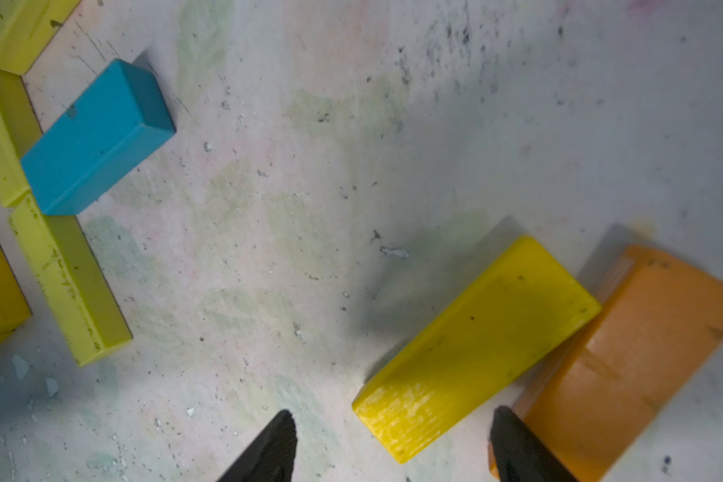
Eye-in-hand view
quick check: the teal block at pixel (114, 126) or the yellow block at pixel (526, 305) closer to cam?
the yellow block
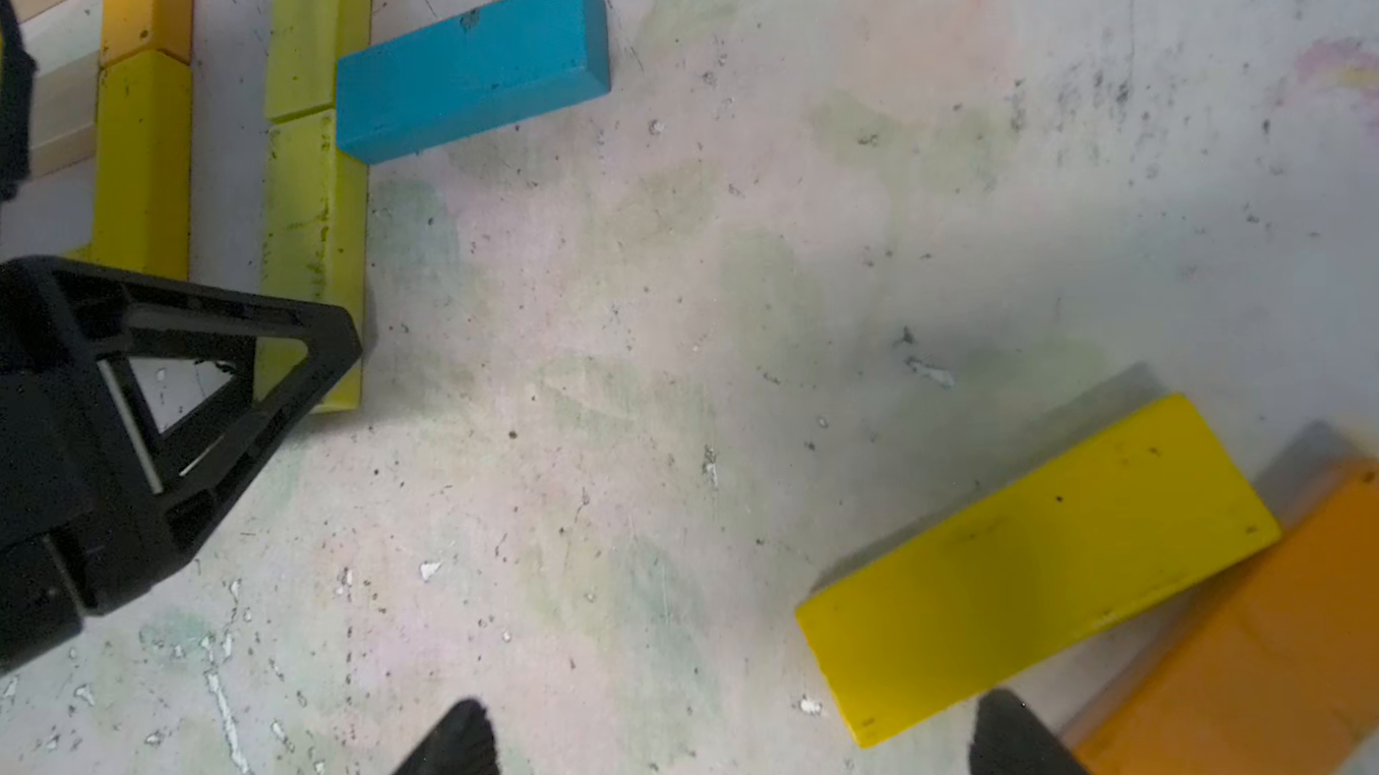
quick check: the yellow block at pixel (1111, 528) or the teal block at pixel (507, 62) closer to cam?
the yellow block
